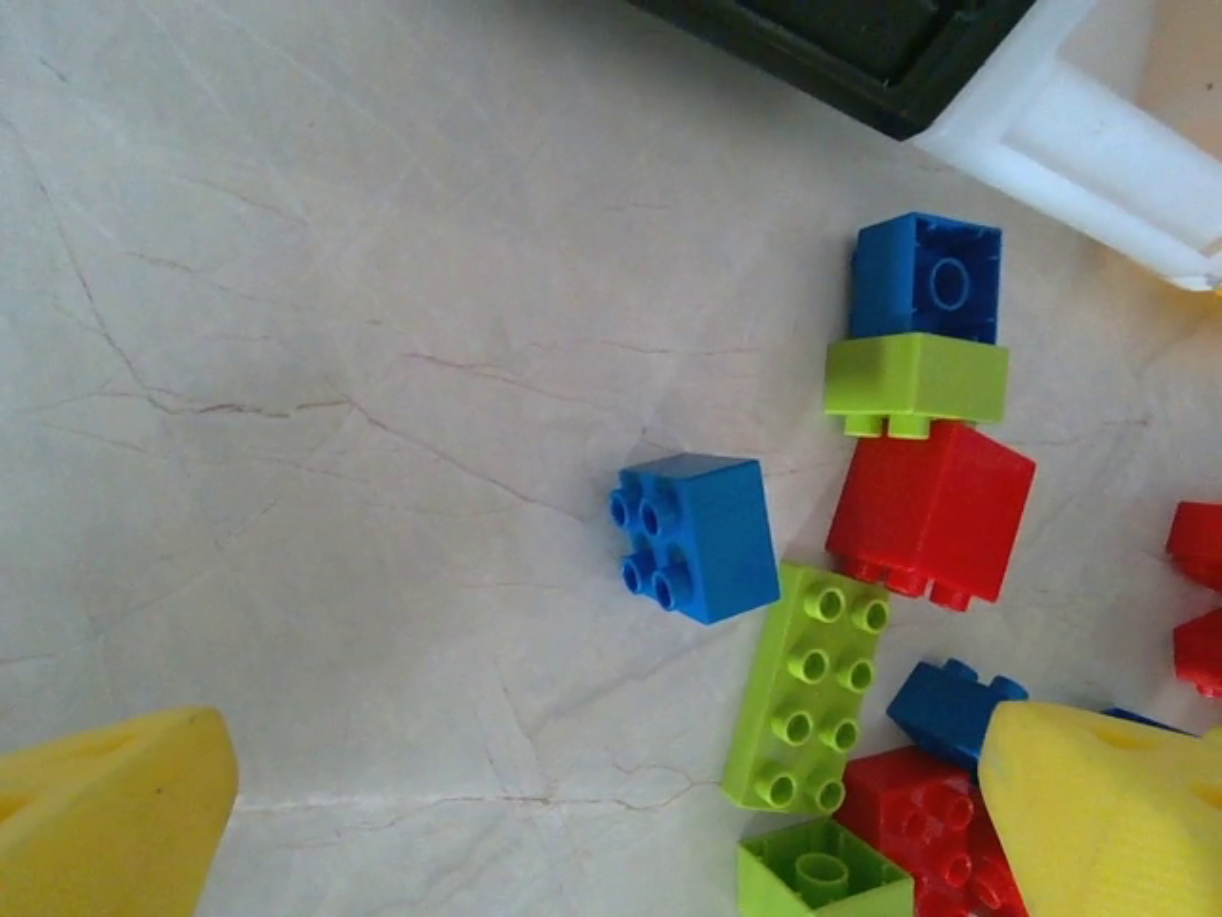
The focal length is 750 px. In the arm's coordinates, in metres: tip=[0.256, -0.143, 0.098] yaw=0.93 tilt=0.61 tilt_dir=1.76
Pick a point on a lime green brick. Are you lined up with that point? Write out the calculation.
Lime green brick: pixel (812, 673)
Going straight down, the gripper lands at: (447, 615)
Error right in the picture: about 0.091 m
Error up in the picture: about -0.021 m
Picture right, in the arm's axes = (cos(yaw), sin(yaw)) = (cos(0.93), sin(0.93)) = (0.598, 0.802)
Picture up, in the arm's axes = (-sin(yaw), cos(yaw)) = (-0.802, 0.598)
Move = error right * picture right + error up * picture up = 0.091 * (0.598, 0.802) + (-0.021) * (-0.802, 0.598) = (0.071, 0.060) m
New position = tip + move = (0.256, -0.143) + (0.071, 0.060) = (0.327, -0.083) m
Distance to move = sqrt(0.071^2 + 0.060^2) = 0.093 m
Lined up (within 0.02 m)? 0.093 >= 0.02, so no
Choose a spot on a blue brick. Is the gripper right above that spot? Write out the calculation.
Blue brick: pixel (944, 707)
Going straight down, the gripper lands at: (447, 615)
Error right in the picture: about 0.133 m
Error up in the picture: about -0.036 m
Picture right, in the arm's axes = (cos(yaw), sin(yaw)) = (cos(0.93), sin(0.93)) = (0.598, 0.802)
Picture up, in the arm's axes = (-sin(yaw), cos(yaw)) = (-0.802, 0.598)
Move = error right * picture right + error up * picture up = 0.133 * (0.598, 0.802) + (-0.036) * (-0.802, 0.598) = (0.108, 0.085) m
New position = tip + move = (0.256, -0.143) + (0.108, 0.085) = (0.364, -0.058) m
Distance to move = sqrt(0.108^2 + 0.085^2) = 0.137 m
Lined up (within 0.02 m)? 0.137 >= 0.02, so no
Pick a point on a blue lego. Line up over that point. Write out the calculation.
Blue lego: pixel (690, 511)
Going straight down, the gripper lands at: (447, 615)
Error right in the picture: about 0.041 m
Error up in the picture: about 0.024 m
Picture right, in the arm's axes = (cos(yaw), sin(yaw)) = (cos(0.93), sin(0.93)) = (0.598, 0.802)
Picture up, in the arm's axes = (-sin(yaw), cos(yaw)) = (-0.802, 0.598)
Move = error right * picture right + error up * picture up = 0.041 * (0.598, 0.802) + 0.024 * (-0.802, 0.598) = (0.005, 0.047) m
New position = tip + move = (0.256, -0.143) + (0.005, 0.047) = (0.261, -0.096) m
Distance to move = sqrt(0.005^2 + 0.047^2) = 0.047 m
Lined up before the move (within 0.02 m)? 0.047 >= 0.02, so no
